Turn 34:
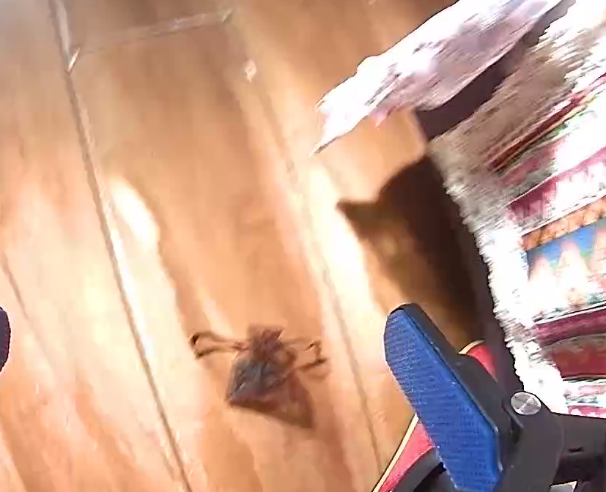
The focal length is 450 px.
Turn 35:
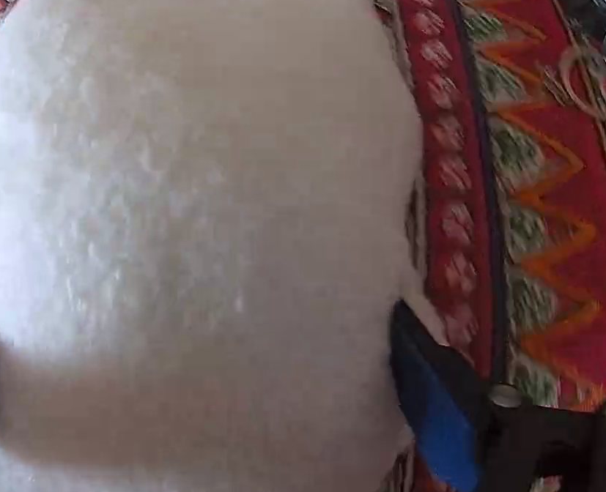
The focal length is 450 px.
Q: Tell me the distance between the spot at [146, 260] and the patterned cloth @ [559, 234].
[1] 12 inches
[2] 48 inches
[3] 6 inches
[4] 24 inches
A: [3] 6 inches
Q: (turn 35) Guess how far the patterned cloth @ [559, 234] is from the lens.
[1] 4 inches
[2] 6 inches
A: [2] 6 inches
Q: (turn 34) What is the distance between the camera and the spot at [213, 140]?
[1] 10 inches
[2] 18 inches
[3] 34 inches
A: [2] 18 inches
